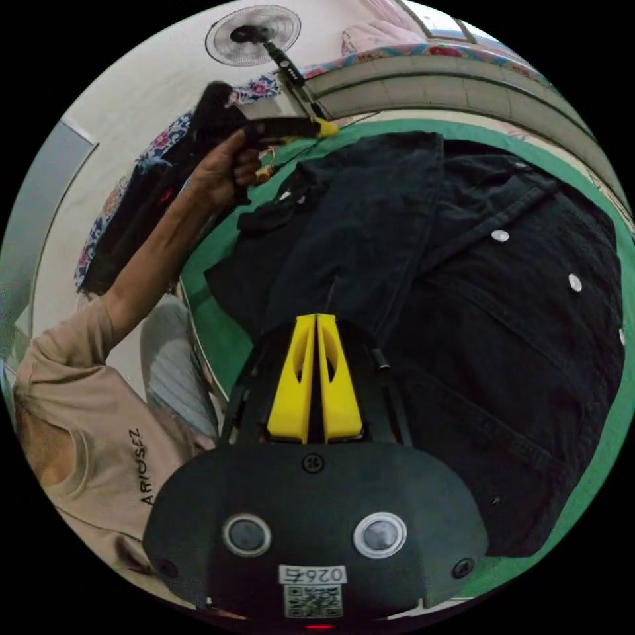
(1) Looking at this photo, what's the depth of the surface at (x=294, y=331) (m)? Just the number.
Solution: 0.10
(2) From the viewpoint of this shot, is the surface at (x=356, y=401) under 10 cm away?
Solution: yep
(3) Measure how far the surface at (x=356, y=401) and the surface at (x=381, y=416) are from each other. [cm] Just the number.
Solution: 1
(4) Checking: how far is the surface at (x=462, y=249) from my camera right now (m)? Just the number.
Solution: 0.14
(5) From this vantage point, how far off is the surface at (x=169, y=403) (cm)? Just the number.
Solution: 27
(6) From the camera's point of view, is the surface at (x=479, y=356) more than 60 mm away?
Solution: yep
